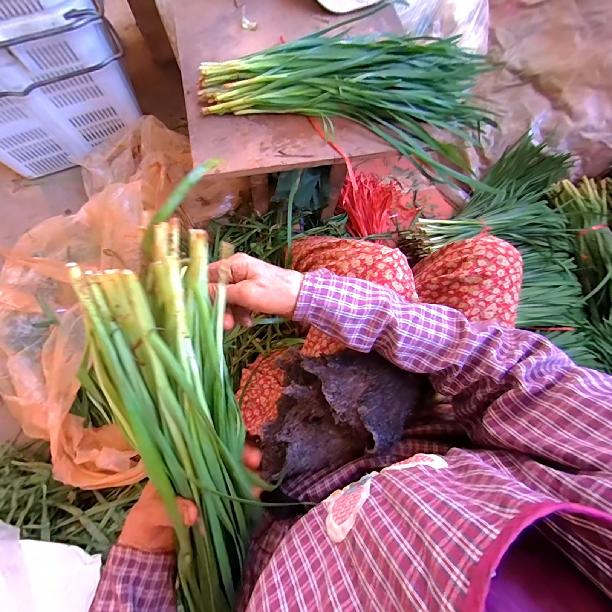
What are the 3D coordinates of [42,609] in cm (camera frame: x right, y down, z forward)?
(-37.2, 42.9, 39.6)

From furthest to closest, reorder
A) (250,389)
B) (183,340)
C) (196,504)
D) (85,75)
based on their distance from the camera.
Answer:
(85,75), (250,389), (196,504), (183,340)

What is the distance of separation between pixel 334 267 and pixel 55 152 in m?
0.978

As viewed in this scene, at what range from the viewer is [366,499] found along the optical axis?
20.6 cm

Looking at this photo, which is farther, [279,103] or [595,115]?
[595,115]

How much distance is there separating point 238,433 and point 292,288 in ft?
0.485

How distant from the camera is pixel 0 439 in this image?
0.678 m

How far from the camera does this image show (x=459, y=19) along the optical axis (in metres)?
0.712

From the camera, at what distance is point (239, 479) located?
0.248 metres

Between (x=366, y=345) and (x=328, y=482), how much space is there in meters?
0.164

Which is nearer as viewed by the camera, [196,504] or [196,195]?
[196,504]

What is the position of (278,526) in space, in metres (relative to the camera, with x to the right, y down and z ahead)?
(-0.030, 0.243, 0.310)

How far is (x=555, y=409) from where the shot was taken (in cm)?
22.1

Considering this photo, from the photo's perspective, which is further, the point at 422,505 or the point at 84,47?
the point at 84,47

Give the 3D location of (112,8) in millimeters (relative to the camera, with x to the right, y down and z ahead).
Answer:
(-750, -1151, 1086)

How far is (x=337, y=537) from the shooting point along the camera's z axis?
0.205m

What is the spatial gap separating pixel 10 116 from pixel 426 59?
3.259ft

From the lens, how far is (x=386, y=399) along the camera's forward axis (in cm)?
32.1

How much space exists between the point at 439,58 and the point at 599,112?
779 millimetres

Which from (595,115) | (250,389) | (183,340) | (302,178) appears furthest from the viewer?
(595,115)

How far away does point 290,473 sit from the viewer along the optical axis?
31.5 cm

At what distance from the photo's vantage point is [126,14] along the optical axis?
3.602 feet

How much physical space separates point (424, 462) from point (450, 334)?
12.1 centimetres
